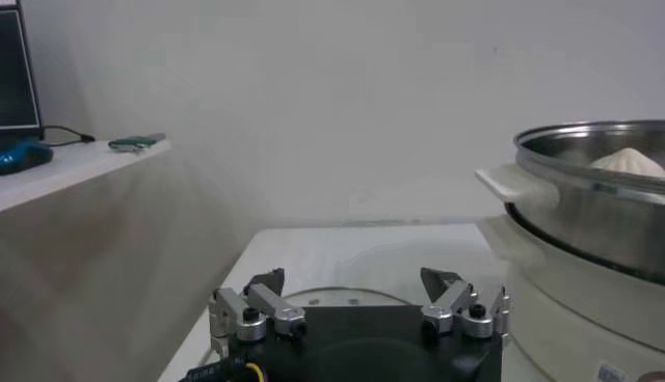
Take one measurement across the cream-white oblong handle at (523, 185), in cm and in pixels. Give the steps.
Real span ≈ 7.4 cm
Opposite edges: (477, 177), (557, 191)
Apparent span = √((557 − 477)² + (191 − 177)²) = 81 px
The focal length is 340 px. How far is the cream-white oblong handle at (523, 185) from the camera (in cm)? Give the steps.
Depth = focal length × real span / apparent span = 340 × 7.4 / 81 = 31.1 cm
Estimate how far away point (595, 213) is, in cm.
24.8
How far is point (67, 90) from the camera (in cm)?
69.3
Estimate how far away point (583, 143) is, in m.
0.416
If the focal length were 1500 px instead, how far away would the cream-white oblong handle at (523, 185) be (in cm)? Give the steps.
Depth = focal length × real span / apparent span = 1500 × 7.4 / 81 = 137.0 cm
